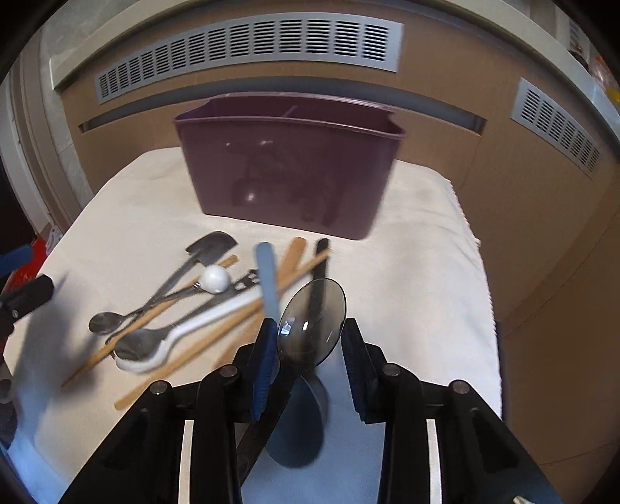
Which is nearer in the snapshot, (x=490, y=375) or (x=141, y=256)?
(x=490, y=375)

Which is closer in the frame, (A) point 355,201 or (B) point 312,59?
(A) point 355,201

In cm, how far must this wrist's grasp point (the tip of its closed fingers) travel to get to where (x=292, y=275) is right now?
6.0

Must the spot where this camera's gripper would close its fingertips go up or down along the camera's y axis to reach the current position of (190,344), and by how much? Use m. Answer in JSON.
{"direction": "down", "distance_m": 0.019}

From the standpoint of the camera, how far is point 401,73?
224 millimetres

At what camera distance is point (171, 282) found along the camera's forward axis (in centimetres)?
17.4

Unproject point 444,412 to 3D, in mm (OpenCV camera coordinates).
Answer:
(45, 49, 58)

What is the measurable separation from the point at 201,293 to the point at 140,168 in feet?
1.03

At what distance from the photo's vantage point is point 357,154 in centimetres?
14.8

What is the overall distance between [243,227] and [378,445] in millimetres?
206

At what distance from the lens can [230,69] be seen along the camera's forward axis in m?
0.25

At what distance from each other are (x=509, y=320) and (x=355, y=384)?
0.81 meters

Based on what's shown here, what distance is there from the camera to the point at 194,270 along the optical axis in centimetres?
18.4

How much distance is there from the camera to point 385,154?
0.475 feet

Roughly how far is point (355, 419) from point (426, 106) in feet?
1.22

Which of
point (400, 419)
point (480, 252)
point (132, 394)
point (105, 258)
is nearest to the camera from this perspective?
point (400, 419)

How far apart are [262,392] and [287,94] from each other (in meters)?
0.24

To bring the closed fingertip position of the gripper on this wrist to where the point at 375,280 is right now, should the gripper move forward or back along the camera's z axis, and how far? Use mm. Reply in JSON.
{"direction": "forward", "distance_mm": 53}

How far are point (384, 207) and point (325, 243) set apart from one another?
0.286 ft

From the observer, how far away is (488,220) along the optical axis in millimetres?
357

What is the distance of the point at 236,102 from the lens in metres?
0.19

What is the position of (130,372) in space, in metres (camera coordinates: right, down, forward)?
(-0.129, 0.079, 0.123)

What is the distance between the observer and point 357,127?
0.13m

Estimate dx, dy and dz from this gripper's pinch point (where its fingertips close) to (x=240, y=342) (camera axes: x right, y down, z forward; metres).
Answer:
(-0.045, 0.014, 0.015)

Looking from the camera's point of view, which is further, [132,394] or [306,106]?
[306,106]

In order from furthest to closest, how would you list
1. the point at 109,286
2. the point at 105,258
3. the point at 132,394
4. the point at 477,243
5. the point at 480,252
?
the point at 480,252, the point at 477,243, the point at 105,258, the point at 109,286, the point at 132,394

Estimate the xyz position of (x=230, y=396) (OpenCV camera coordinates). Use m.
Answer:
(-0.025, 0.043, 0.066)
